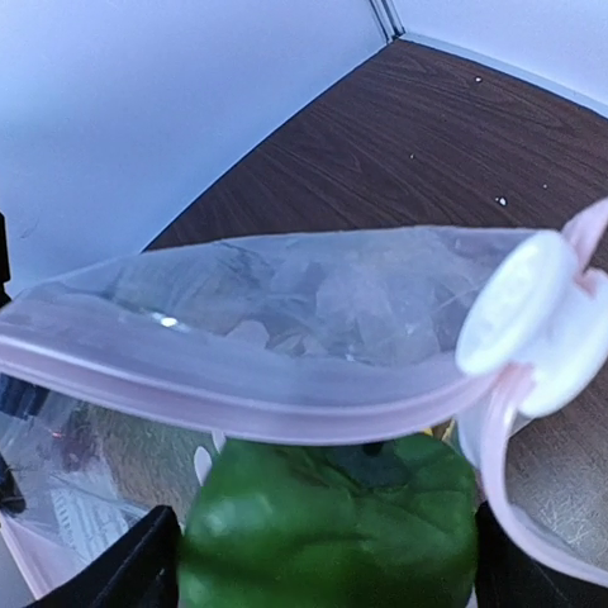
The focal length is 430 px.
how far to the green pepper from gripper tips in each direction
(in mm) No need to be exact.
6 mm right; 14 mm up; 9 mm back
